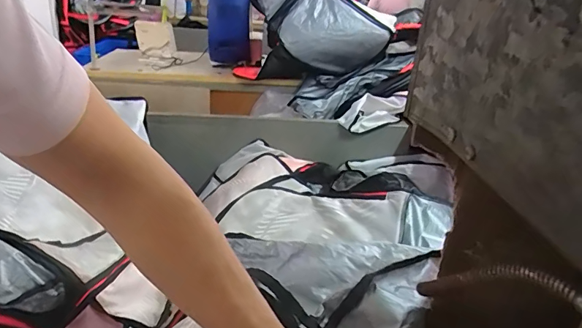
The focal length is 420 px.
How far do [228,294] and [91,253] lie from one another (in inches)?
19.25

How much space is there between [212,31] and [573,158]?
1.513 meters

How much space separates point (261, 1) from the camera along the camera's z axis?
4.793 feet

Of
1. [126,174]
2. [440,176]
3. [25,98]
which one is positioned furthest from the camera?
[440,176]

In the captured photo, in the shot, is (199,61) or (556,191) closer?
(556,191)

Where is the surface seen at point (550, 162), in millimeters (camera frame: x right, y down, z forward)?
(112, -1, 185)

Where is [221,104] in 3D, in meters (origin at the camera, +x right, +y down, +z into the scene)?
(-0.265, -0.226, 1.556)

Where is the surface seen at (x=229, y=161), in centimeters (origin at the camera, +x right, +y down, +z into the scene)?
(-18.5, -0.8, 124.7)

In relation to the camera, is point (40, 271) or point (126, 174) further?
point (40, 271)

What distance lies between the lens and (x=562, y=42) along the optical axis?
0.177m

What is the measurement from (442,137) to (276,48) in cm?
121.3

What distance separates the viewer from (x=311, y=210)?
1.013 meters

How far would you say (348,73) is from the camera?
1467 millimetres

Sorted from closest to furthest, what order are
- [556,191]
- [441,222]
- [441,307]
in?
[556,191] < [441,307] < [441,222]

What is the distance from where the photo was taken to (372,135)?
1.333 metres

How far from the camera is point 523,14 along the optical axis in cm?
19.7

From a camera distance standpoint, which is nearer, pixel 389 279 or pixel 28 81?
pixel 28 81

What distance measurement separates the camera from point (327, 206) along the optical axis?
3.262ft

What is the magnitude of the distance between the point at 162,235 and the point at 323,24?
1.198 meters

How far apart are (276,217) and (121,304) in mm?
442

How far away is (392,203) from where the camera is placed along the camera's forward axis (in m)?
0.879

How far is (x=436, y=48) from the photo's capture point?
0.950 feet

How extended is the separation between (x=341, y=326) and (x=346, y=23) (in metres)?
1.124
